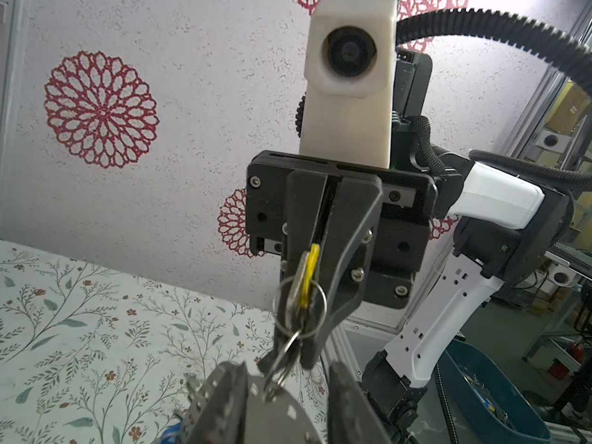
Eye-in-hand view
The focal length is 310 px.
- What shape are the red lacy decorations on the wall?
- Round
- For the tool to point directly at the yellow key located at column 311, row 262, does it move up or down in the camera picture?
- In the picture, up.
- teleop check: sideways distance from claw to the yellow key located at column 311, row 262? No need to be exact.
- About 0.01 m right, I think.
- How far should I advance the hand so its fingertips are level with the yellow key located at column 311, row 262? No need to be exact.
- About 0.03 m along the axis.
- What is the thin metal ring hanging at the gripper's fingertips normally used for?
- Holding keys together
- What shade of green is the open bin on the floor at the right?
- The bin on the floor at the right isn't green; it is dark blue.
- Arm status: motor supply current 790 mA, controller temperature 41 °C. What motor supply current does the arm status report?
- The motor supply current is 790 mA.
